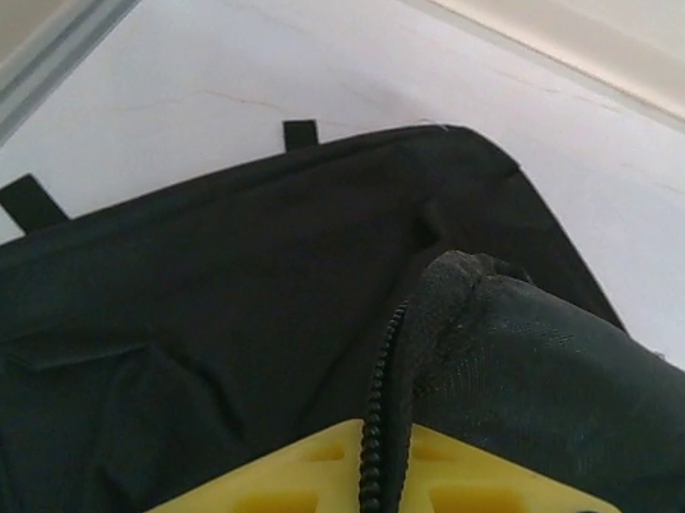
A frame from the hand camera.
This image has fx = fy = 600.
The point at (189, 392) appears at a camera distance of 0.338 m.
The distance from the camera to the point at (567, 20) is 0.522 m.
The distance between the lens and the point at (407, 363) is 0.091 m.
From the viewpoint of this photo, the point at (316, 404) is 0.349 m away.
